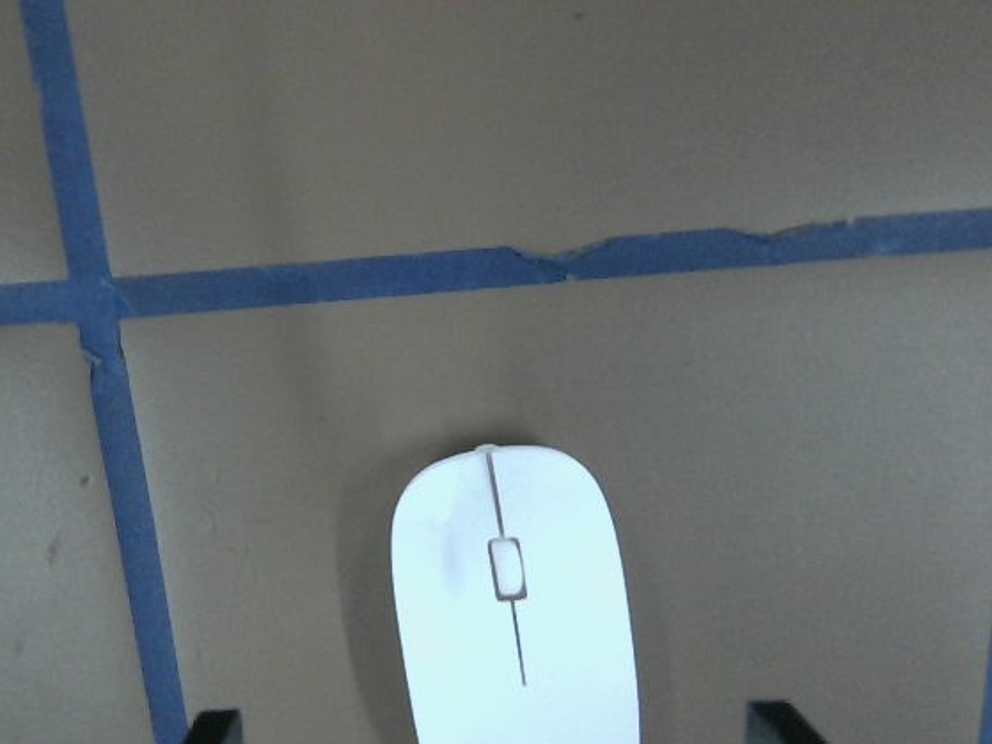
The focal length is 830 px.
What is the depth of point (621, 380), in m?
0.209
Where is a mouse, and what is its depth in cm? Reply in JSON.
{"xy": [508, 577], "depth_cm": 19.9}
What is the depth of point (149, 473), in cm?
21.1
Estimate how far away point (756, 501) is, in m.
0.219
